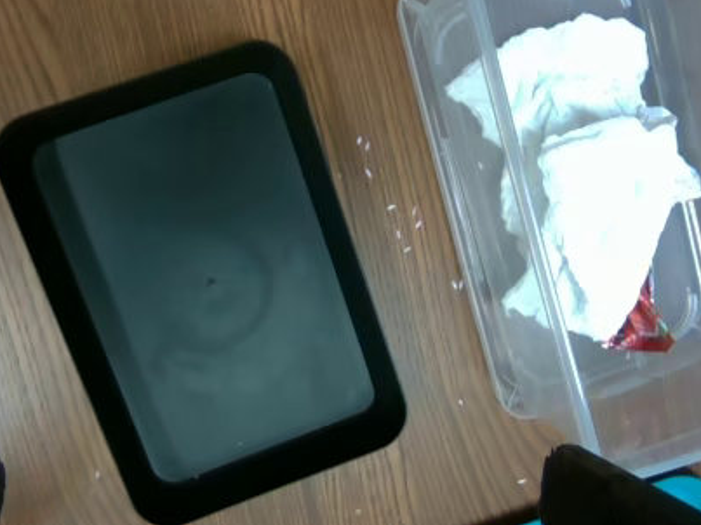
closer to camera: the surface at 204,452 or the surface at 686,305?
surface at 204,452
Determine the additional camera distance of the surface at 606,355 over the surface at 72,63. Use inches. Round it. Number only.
4
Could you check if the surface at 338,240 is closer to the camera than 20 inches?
yes
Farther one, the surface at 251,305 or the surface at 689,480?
surface at 689,480
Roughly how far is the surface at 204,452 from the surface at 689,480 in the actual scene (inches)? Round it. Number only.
15
